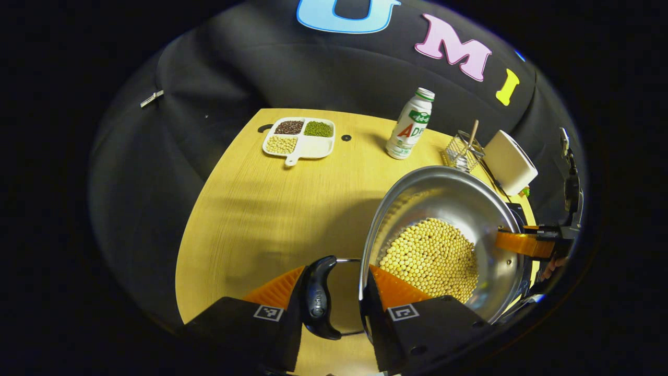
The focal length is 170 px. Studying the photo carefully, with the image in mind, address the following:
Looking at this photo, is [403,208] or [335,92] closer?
[403,208]

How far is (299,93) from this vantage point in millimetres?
459

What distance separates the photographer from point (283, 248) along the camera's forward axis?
0.23 metres

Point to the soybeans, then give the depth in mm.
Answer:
(430, 258), 183 mm

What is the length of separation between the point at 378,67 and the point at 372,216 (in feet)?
1.69

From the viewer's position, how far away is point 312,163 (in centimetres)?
34.2

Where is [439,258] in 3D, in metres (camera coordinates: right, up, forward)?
(0.149, -0.108, 0.183)

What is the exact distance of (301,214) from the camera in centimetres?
26.7

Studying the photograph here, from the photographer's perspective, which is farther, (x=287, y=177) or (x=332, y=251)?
(x=287, y=177)

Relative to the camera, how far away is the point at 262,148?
0.35 m

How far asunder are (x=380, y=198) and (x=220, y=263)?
0.31 metres

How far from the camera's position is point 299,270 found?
0.397ft

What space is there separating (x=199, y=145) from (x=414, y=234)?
0.77 m

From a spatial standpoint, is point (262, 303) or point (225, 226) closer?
point (262, 303)

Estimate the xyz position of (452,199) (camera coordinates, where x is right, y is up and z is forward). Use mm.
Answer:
(180, -15, 206)

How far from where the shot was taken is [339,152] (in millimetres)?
374

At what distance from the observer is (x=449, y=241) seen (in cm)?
20.0

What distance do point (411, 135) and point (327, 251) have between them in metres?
0.31
